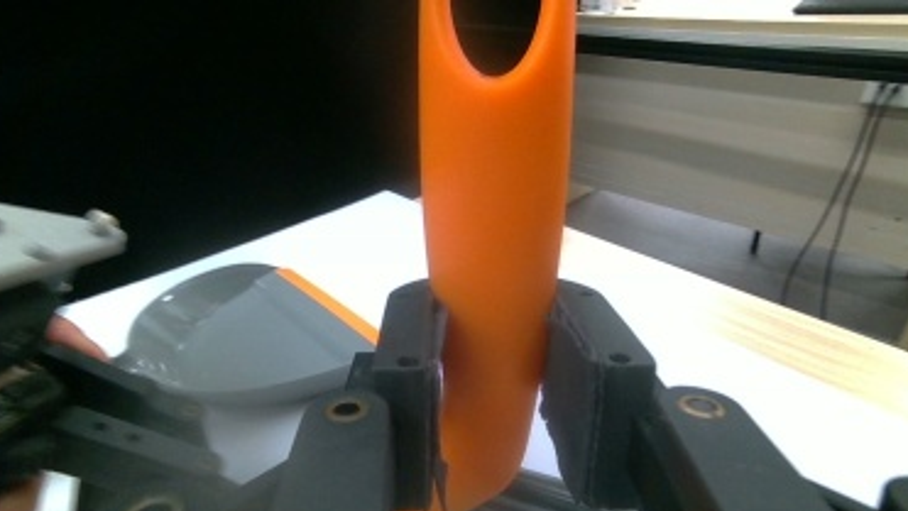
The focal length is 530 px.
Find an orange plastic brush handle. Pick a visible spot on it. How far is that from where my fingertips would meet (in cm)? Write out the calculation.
Where the fingertips would meet: pixel (483, 333), depth ≈ 11.2 cm
Orange plastic brush handle: pixel (495, 118), depth ≈ 7.7 cm
Forward = object depth − fingertip depth = 7.7 − 11.2 = -3.5 cm
Right of the fingertips ≈ -0.1 cm
Down from the fingertips ≈ -3.4 cm
Straight-line distance = √(forward² + right² + down²) = √((-3.5)² + (-0.1)² + (-3.4)²) = 4.9 cm
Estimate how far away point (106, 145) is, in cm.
57.6
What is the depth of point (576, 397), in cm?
8.2
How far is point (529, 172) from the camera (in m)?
0.080
